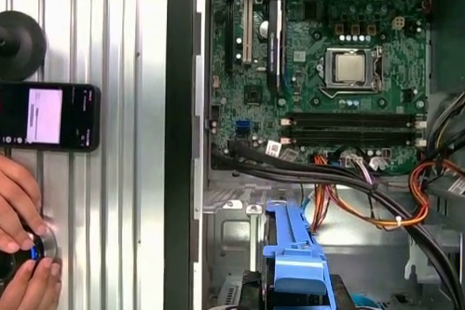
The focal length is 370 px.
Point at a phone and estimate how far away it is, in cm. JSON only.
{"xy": [27, 114], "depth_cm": 42.7}
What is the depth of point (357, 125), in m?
0.412
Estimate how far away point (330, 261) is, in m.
0.433
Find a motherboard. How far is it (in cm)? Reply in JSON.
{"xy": [320, 47], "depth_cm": 41.7}
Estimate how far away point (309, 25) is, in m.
0.418
